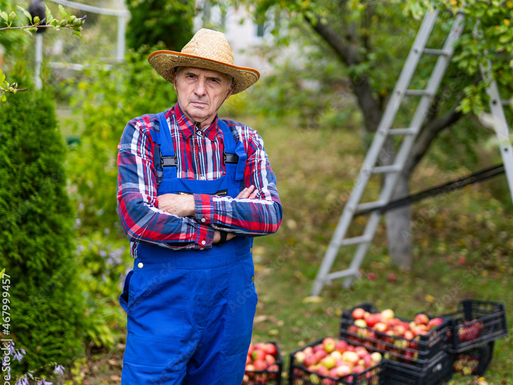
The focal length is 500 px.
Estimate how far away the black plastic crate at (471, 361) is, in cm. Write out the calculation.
Endpoints: (453, 369), (492, 354)
True size ≈ 32.0 cm
Apparent size = √((492 − 453)² + (369 − 354)²) = 42 px
Distance = focal length × true size ÷ apparent size = 500 × 32.0 ÷ 42 = 381.0 cm
